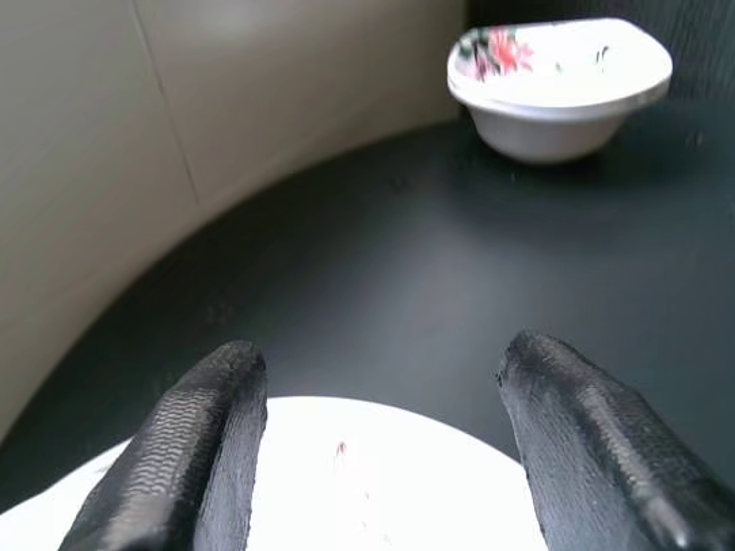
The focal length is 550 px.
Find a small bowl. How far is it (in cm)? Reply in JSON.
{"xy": [559, 82], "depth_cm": 38.3}
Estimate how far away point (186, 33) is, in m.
0.309
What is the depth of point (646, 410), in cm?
7.1
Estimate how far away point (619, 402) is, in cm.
7.2
